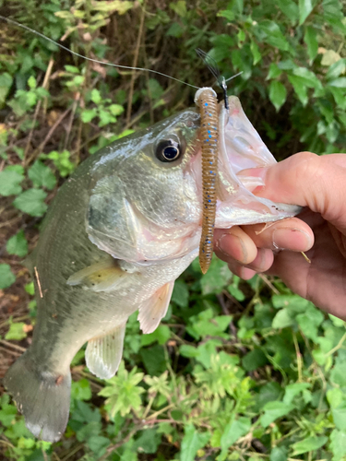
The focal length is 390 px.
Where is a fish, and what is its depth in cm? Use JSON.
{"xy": [125, 249], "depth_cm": 25.9}
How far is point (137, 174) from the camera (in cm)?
24.9
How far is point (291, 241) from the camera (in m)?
0.240
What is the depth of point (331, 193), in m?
0.224
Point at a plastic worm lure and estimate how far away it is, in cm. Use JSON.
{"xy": [208, 169], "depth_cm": 20.8}
